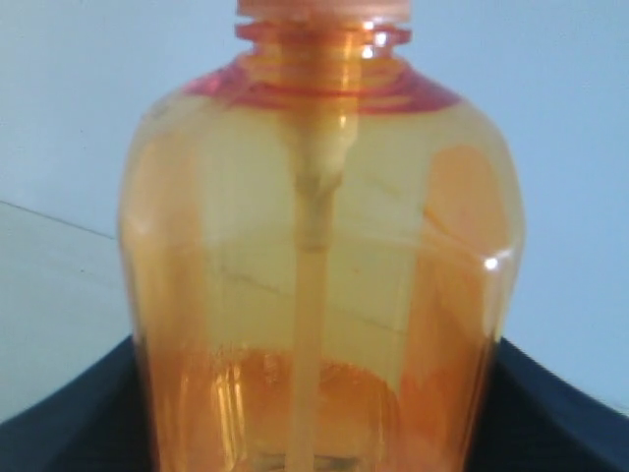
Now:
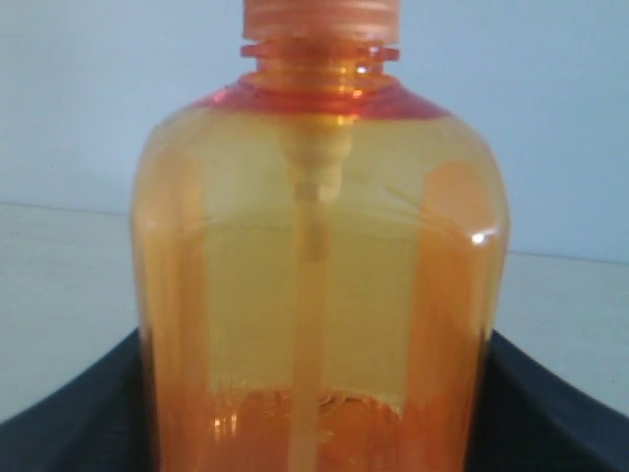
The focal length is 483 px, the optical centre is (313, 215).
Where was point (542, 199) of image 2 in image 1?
[595, 352]
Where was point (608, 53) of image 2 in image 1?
out of view
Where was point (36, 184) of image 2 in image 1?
[107, 218]
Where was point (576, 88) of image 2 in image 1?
out of view
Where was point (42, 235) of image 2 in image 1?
[106, 274]
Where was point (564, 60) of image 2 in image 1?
out of view
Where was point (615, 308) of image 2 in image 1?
out of view
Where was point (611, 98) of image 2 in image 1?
out of view
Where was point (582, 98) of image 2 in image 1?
out of view
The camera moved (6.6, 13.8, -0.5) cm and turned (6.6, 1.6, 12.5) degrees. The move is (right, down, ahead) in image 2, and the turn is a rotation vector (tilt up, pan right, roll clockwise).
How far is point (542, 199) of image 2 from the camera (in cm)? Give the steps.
Same point in image 1: (595, 352)
Lens distortion: small
Without the rotation = (595, 352) rotated by (-6.6, -1.6, -12.5) degrees = (615, 346)
Parallax in y = 346 - 199 = 147 px
Pixels from centre = 346 - 215 = 131 px
Depth = (focal length * move down - pixels from centre * move ahead) / parallax = (483 * 13.8 - 131 * (-0.5)) / 147 = (6665.4 - (-65.5)) / 147 = 6730.9 / 147 = 45.8 cm
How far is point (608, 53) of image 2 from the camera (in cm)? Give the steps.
Same point in image 1: out of view, so can't triangulate
Estimated depth ≈ 39.5 cm
